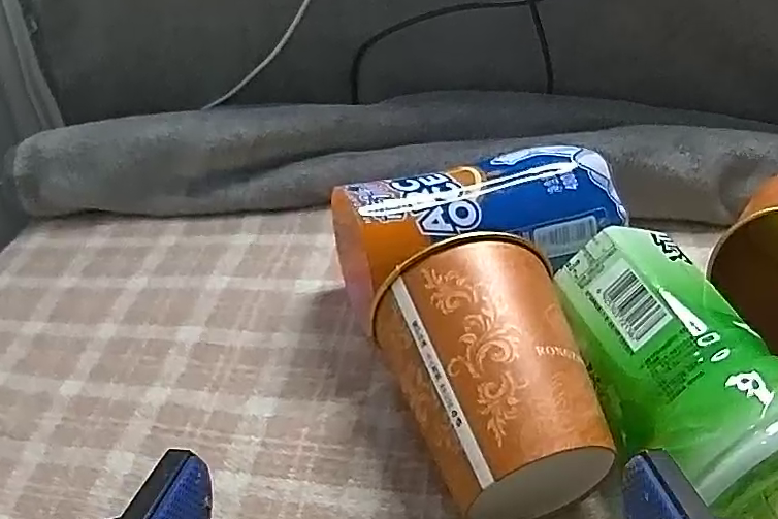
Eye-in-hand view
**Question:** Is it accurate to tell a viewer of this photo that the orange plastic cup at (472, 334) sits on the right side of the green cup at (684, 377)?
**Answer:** no

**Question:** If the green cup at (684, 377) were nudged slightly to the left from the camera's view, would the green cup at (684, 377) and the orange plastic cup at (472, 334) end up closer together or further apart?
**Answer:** closer together

